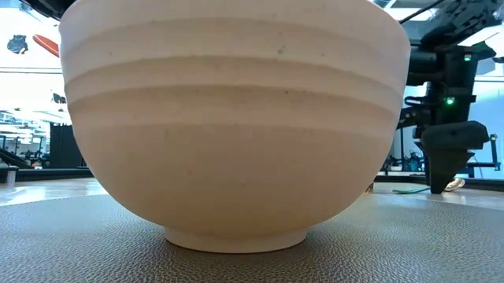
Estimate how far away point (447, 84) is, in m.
0.36
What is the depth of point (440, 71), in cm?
36.5
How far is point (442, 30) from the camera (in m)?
0.34
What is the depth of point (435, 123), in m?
0.37
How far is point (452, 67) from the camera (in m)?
0.35
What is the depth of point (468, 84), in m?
0.35
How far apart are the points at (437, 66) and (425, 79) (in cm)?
3.2
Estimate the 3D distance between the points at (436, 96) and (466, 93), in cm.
3.4
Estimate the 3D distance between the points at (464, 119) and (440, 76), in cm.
6.8
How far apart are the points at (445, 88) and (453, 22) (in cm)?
8.6
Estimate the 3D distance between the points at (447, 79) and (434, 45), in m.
0.05
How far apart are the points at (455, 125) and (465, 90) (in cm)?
5.0
